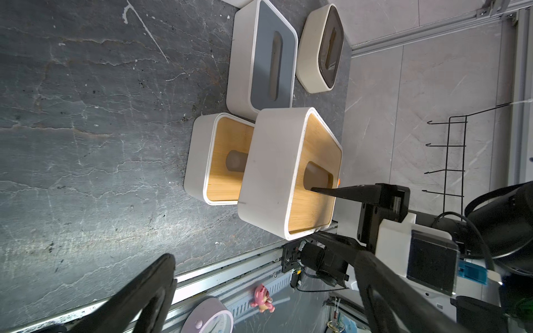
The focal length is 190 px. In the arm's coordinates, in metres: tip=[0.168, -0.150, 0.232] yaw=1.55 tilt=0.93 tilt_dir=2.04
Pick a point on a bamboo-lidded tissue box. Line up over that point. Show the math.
Bamboo-lidded tissue box: pixel (295, 155)
Spot straight below the gripper: (134, 192)
Error right in the image ≈ 0.072 m
Error up in the image ≈ 0.048 m
Image right, in the arm's axes = (cos(yaw), sin(yaw)) = (cos(1.55), sin(1.55)) = (0.021, 1.000)
Image up, in the arm's axes = (-sin(yaw), cos(yaw)) = (-1.000, 0.021)
Move = error right · image right + error up · image up = 0.072 · (0.021, 1.000) + 0.048 · (-1.000, 0.021) = (-0.046, 0.073) m
Goal = tip + move = (0.168, -0.150) + (-0.046, 0.073) = (0.122, -0.077) m
Distance to move = √((-0.046)² + 0.073²) = 0.086 m
Lined up to begin with (within 0.02 m)? 0.086 ≥ 0.02, so no
